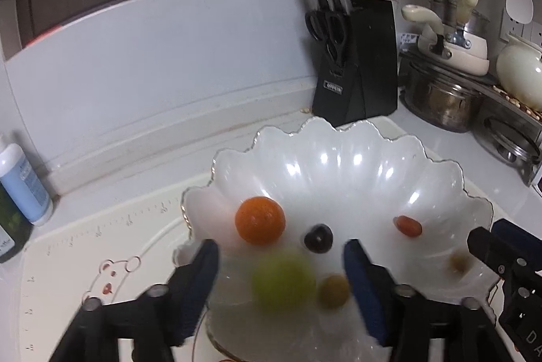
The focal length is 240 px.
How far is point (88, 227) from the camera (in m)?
0.249
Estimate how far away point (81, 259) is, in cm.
21.2
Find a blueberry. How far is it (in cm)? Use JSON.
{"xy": [317, 239], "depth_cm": 21.3}
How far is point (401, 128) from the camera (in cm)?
42.9
